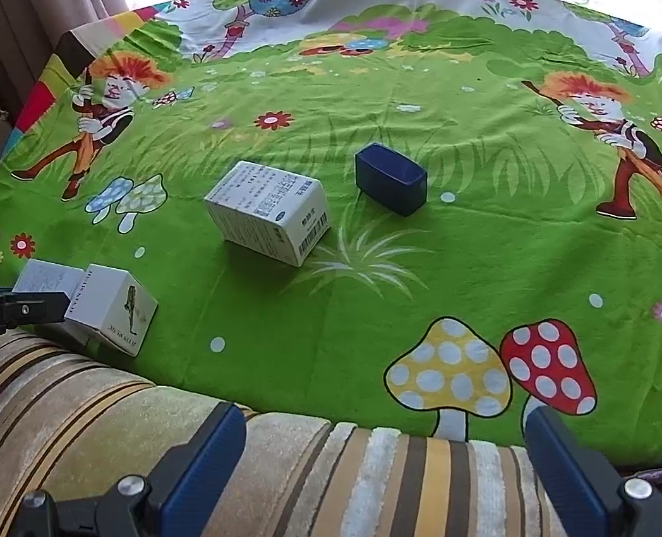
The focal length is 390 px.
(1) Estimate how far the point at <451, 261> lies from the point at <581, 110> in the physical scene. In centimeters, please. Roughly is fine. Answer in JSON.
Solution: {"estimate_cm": 26}
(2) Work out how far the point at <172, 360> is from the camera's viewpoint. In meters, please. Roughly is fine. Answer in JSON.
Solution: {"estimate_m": 0.22}
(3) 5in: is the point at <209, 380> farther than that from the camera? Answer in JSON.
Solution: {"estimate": true}
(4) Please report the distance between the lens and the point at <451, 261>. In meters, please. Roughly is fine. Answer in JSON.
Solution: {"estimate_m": 0.23}
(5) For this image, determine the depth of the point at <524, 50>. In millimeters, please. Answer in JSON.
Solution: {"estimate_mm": 399}
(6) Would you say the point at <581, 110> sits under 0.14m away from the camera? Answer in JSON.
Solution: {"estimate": false}
